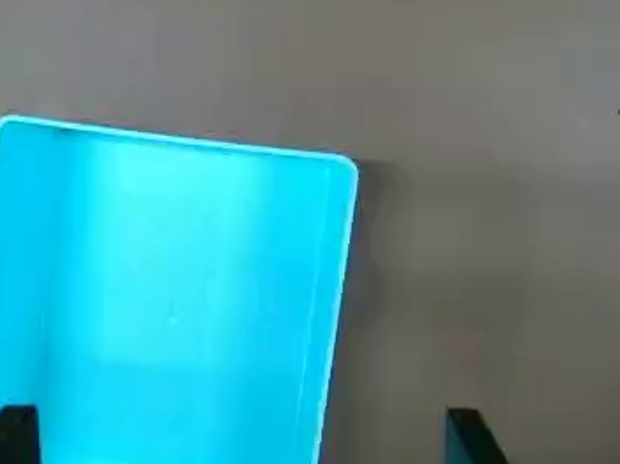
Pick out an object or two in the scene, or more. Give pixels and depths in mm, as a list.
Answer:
- light blue tray [156, 329]: 565 mm

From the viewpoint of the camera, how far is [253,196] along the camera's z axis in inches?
21.60

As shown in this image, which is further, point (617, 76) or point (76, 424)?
point (76, 424)

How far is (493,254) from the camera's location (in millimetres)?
563

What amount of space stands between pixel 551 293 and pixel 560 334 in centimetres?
3.6

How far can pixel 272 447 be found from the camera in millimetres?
585

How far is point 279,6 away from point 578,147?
0.859ft

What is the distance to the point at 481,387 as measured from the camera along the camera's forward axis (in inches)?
22.90

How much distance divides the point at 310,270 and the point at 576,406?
0.826ft

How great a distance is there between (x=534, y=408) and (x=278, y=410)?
0.701 ft

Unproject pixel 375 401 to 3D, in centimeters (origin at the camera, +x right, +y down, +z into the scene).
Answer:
(5.4, 14.0, 58.1)

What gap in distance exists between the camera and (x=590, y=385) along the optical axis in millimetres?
584

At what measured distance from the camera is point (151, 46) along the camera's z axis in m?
0.526

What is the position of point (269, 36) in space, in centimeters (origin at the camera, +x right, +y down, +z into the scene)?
(-3.2, -15.3, 52.8)

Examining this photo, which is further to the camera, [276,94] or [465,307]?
[465,307]

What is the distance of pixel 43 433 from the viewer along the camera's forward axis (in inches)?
22.73

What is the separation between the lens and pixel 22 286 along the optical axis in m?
0.507
